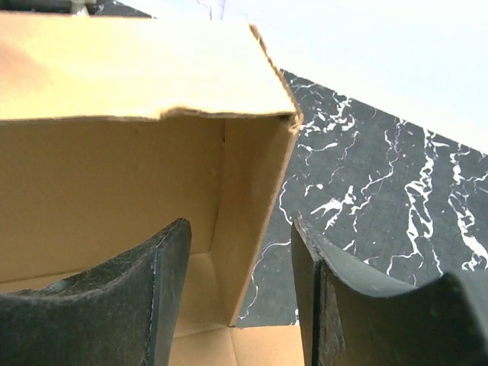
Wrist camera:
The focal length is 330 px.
Operator question: is the cardboard near [155, 149] on the right of the gripper? (yes/no) -> No.
Can you tell how far the cardboard near [155, 149] is from the camera? -> Approx. 0.163m.
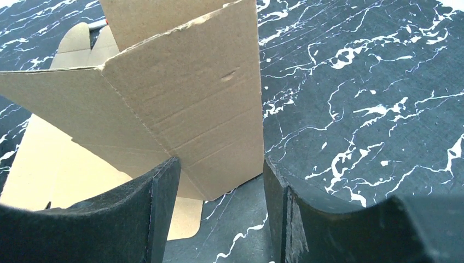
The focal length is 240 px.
Operator question: is the paper box near [145, 108] on the right of the gripper? (yes/no) -> No.
Can you tell how far the paper box near [145, 108] is from the camera? -> Approx. 0.118m.
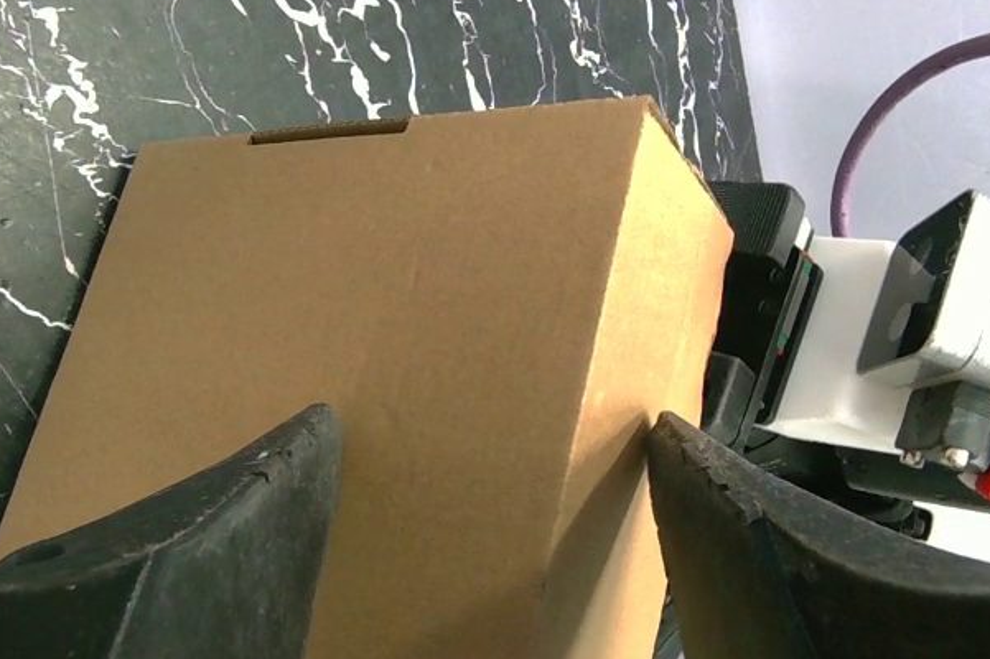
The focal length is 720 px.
Can you tell how far the cardboard near [443, 274] is from the camera? -> Approx. 0.148m.
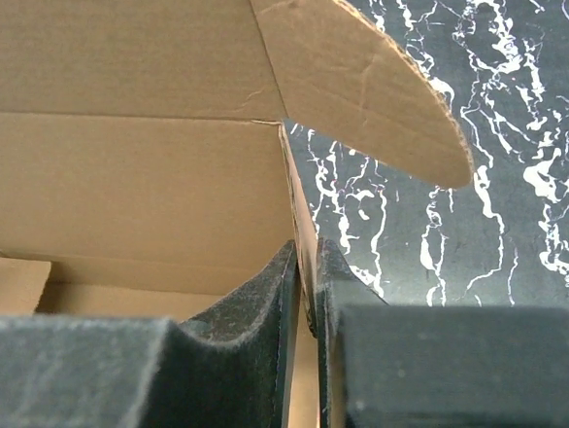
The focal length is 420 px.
Can you tell how far the box near [117, 75] is from the camera? -> Approx. 0.125m.
